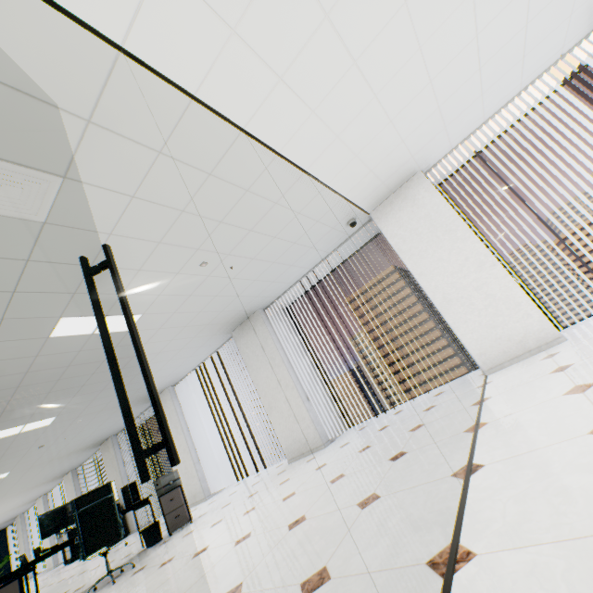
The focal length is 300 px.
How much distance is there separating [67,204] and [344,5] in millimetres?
2575

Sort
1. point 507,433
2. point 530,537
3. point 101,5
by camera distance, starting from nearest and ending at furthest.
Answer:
point 530,537, point 101,5, point 507,433

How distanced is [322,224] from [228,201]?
1.81 meters

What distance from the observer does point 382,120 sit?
129 inches

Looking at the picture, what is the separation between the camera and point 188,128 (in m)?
2.33

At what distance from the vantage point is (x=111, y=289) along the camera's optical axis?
3.56m

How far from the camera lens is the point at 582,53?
3.96m

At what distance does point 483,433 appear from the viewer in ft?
7.29

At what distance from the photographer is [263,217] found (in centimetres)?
375

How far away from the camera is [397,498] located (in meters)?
1.93

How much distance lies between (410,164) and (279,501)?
4768 millimetres

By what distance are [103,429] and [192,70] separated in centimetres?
1016

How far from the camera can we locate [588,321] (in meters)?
3.97

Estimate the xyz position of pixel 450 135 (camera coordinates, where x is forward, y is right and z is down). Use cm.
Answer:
(417, 217, -226)

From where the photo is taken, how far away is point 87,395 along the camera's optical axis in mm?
6020

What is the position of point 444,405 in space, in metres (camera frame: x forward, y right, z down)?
(3.72, 1.85, 1.36)

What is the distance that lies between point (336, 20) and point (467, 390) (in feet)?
13.5

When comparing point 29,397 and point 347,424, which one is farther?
point 347,424

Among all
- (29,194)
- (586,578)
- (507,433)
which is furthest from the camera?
(29,194)

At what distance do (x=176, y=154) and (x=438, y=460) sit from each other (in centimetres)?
316

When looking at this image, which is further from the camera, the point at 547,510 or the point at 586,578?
the point at 547,510

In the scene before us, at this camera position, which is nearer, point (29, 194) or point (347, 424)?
point (29, 194)

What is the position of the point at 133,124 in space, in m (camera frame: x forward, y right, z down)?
(2.12, -1.16, -1.23)
